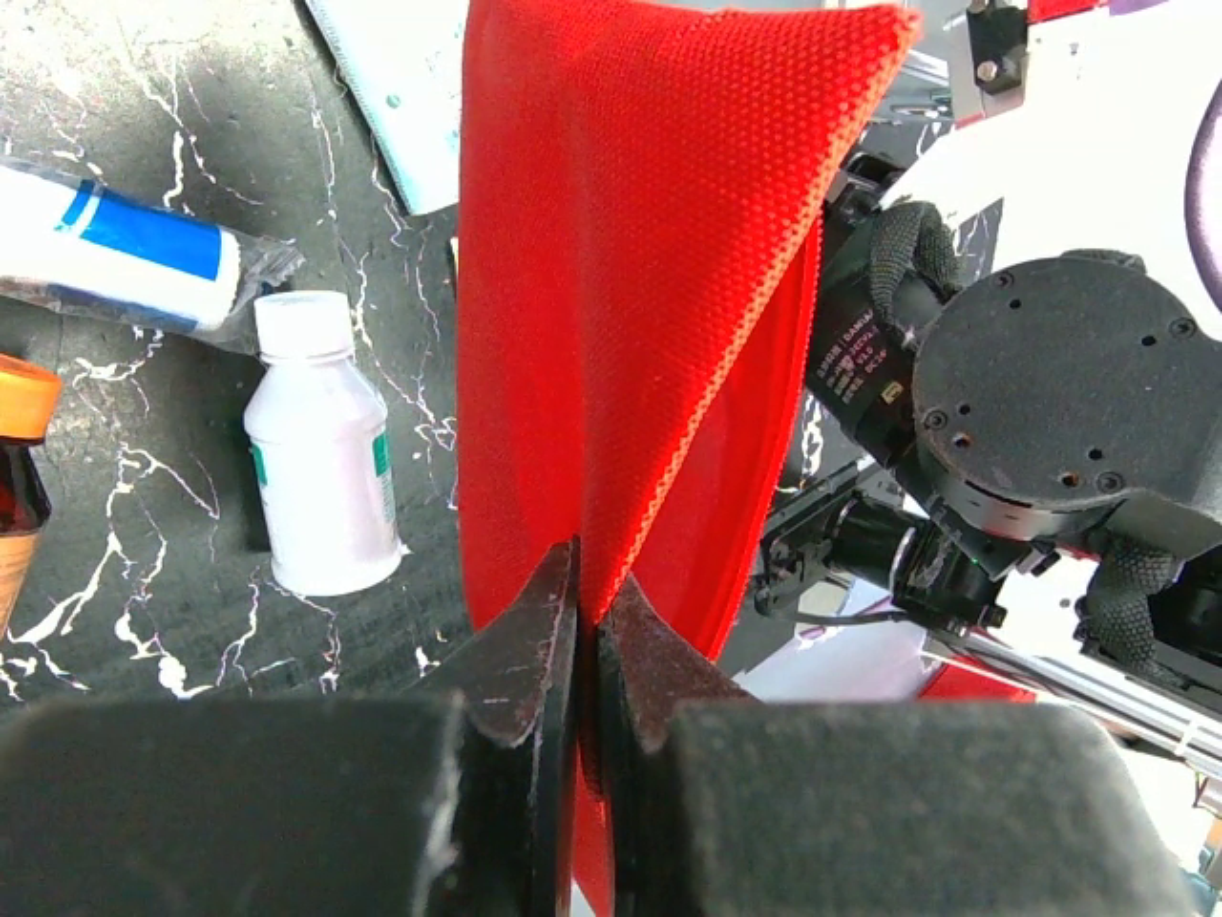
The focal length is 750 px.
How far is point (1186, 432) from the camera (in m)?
0.150
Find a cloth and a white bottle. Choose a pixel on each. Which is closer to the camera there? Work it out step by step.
Cloth: pixel (652, 285), depth ≈ 9.3 cm
White bottle: pixel (327, 469), depth ≈ 24.3 cm
Compare the depths: 9.3 < 24.3
Closer to the camera: cloth
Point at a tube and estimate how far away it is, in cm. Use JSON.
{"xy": [113, 237], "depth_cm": 19.3}
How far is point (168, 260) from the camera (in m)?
0.203
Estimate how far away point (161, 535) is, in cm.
25.4
